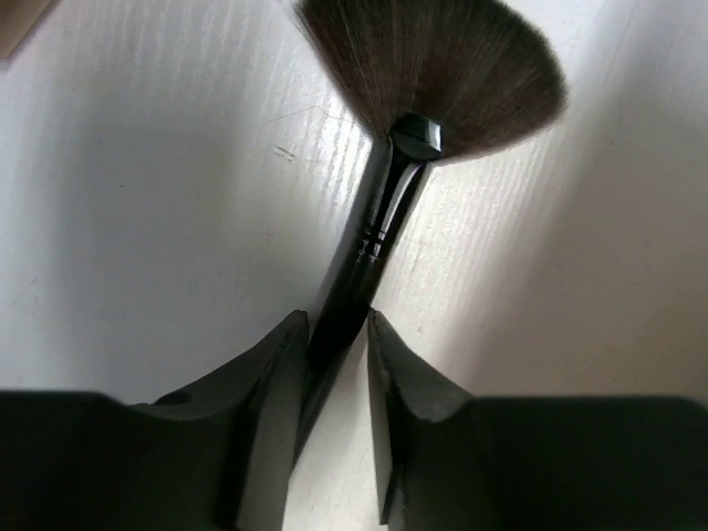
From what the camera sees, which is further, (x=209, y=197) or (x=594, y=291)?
(x=594, y=291)

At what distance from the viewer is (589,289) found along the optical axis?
166 millimetres

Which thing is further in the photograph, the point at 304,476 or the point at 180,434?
the point at 304,476

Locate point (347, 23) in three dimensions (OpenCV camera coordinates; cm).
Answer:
(-0.2, -7.1, 12.4)

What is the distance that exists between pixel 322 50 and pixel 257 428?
0.10 metres

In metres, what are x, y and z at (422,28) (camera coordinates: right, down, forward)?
(0.020, -0.070, 0.124)

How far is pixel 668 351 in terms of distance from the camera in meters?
0.18

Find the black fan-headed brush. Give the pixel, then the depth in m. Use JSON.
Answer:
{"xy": [387, 199], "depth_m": 0.138}

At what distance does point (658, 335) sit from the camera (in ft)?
0.58

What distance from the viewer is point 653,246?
0.17 meters

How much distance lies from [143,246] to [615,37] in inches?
6.48

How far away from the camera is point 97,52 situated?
0.12 m

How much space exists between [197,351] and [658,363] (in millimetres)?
187

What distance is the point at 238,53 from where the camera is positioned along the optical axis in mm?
122

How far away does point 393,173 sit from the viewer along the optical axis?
5.36 inches

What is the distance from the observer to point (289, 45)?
123 millimetres

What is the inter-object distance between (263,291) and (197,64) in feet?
0.23

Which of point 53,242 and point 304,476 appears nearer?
point 53,242
